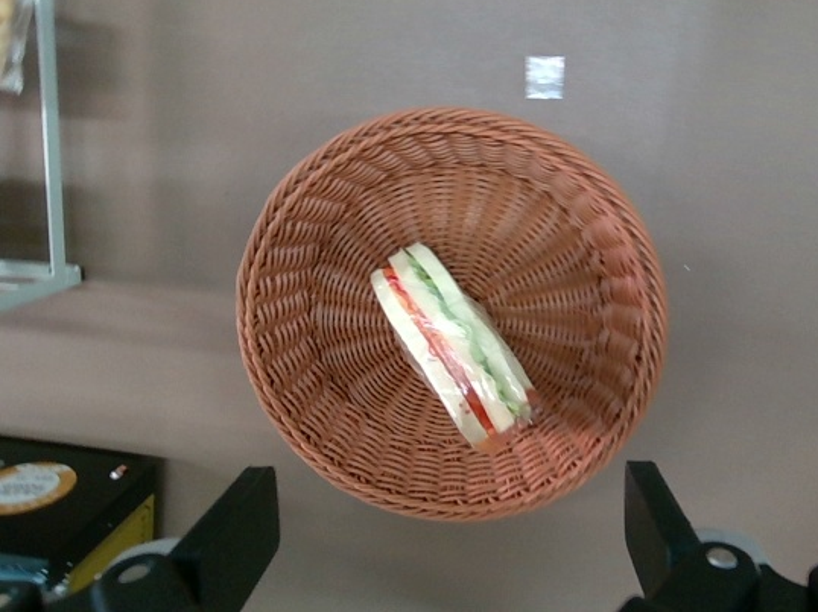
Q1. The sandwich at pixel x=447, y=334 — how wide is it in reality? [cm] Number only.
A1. 5.4

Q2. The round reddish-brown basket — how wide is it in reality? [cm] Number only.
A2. 29.2

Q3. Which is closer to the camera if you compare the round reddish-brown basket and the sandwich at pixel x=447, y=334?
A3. sandwich

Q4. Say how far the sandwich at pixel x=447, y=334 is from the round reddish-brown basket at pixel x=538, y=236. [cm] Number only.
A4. 10.7

